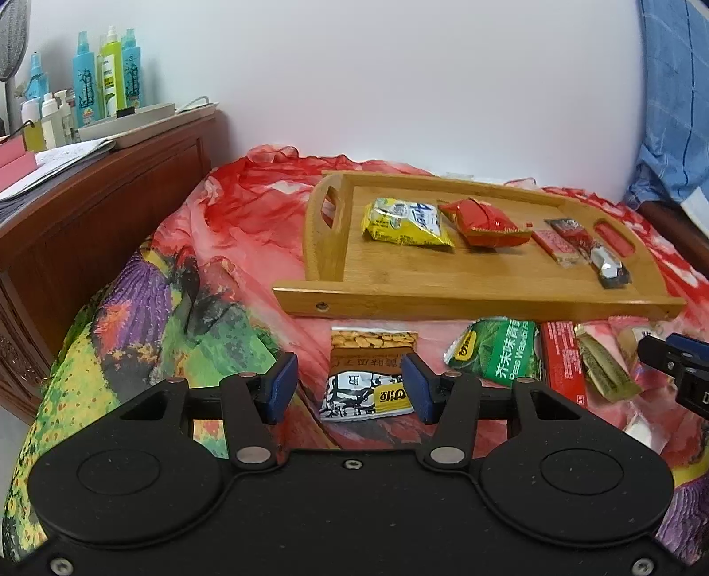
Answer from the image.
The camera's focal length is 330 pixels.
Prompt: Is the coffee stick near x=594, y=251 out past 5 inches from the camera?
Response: Yes

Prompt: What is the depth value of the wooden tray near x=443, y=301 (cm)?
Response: 20.5 centimeters

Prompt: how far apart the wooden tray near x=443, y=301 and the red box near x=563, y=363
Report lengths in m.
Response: 0.090 meters

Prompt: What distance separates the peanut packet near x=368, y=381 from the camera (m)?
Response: 0.171 meters

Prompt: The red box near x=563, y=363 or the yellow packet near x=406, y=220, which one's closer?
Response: The red box

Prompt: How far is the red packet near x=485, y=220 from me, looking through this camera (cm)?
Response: 26.9 centimeters

